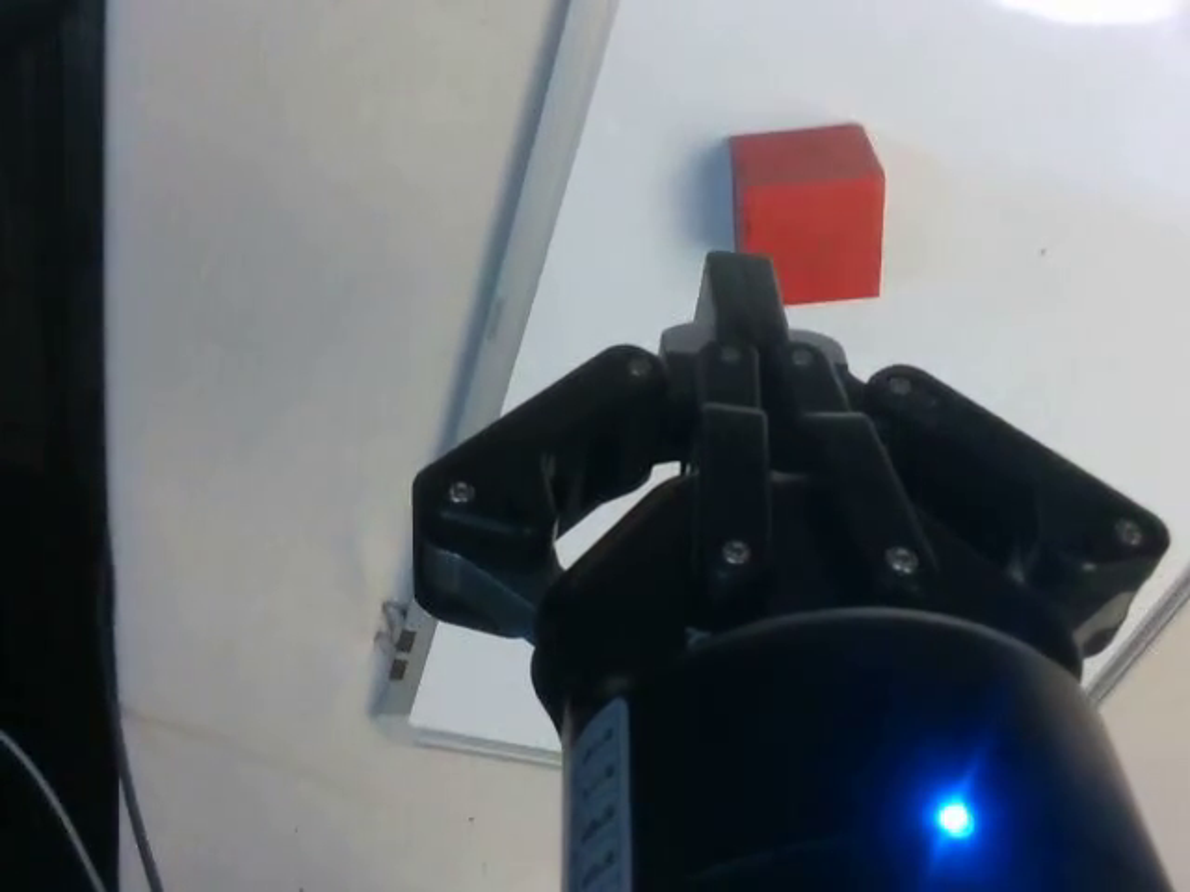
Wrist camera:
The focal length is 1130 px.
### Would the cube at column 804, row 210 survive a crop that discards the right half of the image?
no

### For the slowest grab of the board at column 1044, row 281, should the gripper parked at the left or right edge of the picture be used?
left

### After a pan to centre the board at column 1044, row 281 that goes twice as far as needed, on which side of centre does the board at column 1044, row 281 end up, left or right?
left

